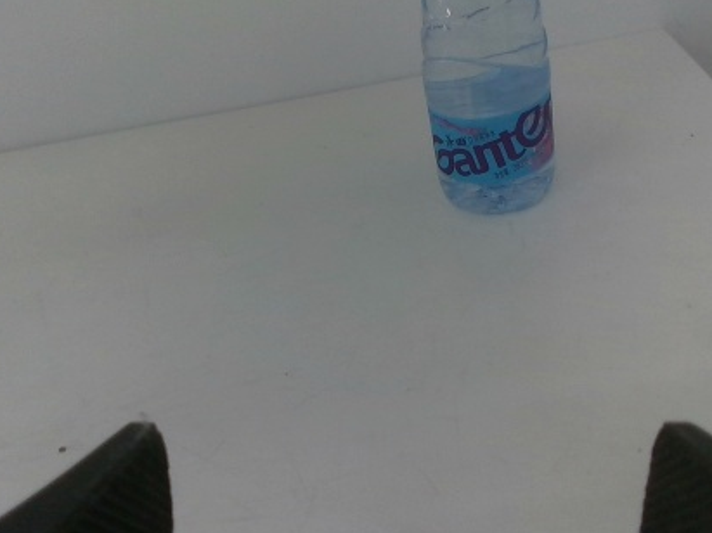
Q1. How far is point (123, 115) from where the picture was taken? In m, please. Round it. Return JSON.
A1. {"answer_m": 0.64}

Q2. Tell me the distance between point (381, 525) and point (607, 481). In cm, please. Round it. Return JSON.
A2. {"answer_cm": 8}

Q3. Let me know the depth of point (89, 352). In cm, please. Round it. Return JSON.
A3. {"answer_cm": 40}

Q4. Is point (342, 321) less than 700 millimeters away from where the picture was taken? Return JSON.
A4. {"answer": true}

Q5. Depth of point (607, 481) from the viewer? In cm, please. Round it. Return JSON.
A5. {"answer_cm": 28}

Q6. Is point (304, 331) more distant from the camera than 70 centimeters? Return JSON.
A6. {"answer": false}

